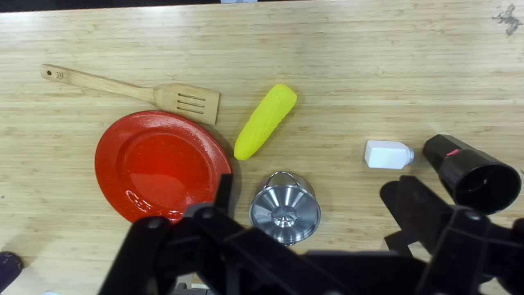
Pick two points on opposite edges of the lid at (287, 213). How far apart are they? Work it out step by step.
True size: about 11.9 cm
Edges: (257, 194), (315, 230)
Size in the image = sqrt((315 - 257)^2 + (230 - 194)^2) = 68 px
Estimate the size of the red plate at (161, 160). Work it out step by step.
True size: about 20.6 cm
Edges: (130, 114), (184, 210)
Size in the image = sqrt((184 - 130)^2 + (210 - 114)^2) = 110 px
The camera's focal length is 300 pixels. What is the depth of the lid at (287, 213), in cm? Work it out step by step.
Depth = focal length * true size / size in the image = 300 * 11.9 / 68 = 52.5 cm
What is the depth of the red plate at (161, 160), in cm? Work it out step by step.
Depth = focal length * true size / size in the image = 300 * 20.6 / 110 = 56.2 cm
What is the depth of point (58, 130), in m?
0.55
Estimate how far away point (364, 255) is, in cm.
9.6
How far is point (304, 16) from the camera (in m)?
0.44
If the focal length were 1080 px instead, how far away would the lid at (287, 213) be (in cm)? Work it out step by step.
Depth = focal length * true size / size in the image = 1080 * 11.9 / 68 = 189.0 cm
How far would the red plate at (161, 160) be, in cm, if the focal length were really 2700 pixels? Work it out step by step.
Depth = focal length * true size / size in the image = 2700 * 20.6 / 110 = 505.6 cm
